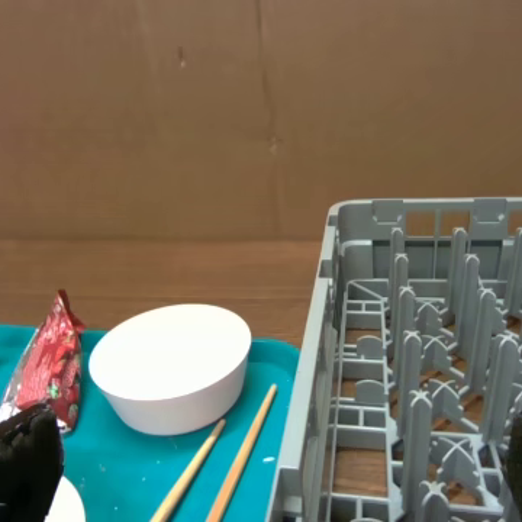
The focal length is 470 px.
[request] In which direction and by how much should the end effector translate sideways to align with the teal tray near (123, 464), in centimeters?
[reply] Left by 10.7 cm
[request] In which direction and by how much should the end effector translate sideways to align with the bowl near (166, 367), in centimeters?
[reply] Left by 9.3 cm
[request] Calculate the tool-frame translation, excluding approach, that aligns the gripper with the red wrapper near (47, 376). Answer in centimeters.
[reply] Left by 17.6 cm; down by 15.2 cm
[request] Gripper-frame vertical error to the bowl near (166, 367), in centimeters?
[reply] Down by 16.0 cm
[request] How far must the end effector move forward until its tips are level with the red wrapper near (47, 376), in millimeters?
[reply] 207 mm
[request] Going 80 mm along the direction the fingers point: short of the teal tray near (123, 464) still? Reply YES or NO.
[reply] YES
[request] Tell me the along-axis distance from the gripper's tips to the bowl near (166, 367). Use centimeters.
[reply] 22.9 cm
